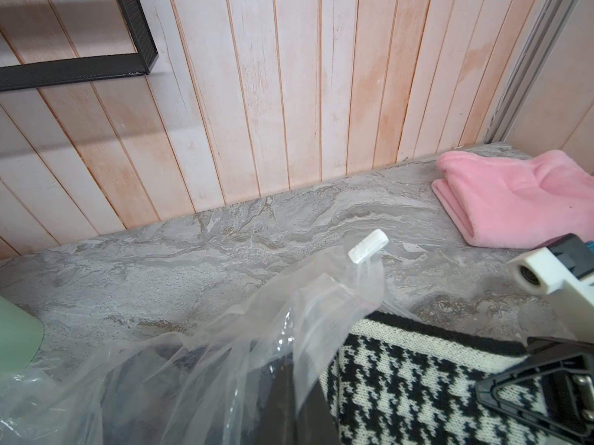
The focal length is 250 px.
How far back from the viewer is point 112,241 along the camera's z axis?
1.454 ft

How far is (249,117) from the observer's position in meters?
0.45

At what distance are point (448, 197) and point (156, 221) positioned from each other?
0.56m

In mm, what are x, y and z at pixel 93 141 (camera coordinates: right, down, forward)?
(-321, -120, 394)

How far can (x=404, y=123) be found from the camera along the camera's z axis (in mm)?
550

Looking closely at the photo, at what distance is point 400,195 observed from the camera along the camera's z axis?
0.49 metres

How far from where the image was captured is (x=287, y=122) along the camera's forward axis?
47.1cm

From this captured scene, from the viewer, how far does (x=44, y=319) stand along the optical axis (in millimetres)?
344

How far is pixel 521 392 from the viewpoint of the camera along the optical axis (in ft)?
0.62

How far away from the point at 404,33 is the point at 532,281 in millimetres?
427

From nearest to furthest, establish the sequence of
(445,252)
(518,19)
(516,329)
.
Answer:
(516,329) → (445,252) → (518,19)

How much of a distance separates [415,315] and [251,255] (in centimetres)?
25.0

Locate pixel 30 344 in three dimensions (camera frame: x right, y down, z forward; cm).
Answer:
(-33.4, 14.3, 30.8)

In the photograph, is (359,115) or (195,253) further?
(359,115)

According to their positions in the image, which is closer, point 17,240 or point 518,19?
point 17,240

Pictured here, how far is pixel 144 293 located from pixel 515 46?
82.9 centimetres

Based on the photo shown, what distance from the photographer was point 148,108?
393mm

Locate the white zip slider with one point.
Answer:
(368,245)
